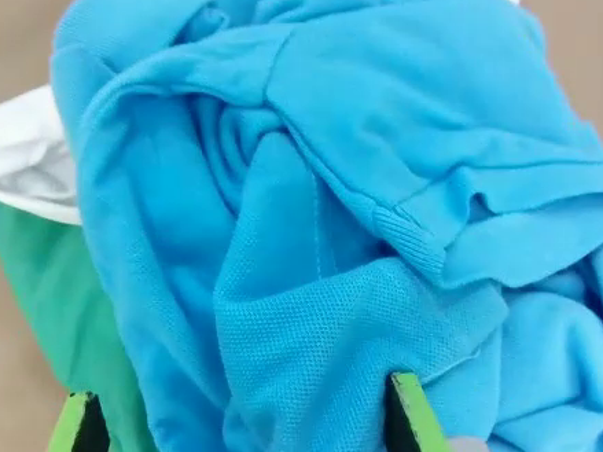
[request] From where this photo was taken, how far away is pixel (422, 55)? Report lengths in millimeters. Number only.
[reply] 177
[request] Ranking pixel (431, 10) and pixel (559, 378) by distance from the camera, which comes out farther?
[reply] pixel (431, 10)
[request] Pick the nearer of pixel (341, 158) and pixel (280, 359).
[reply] pixel (280, 359)
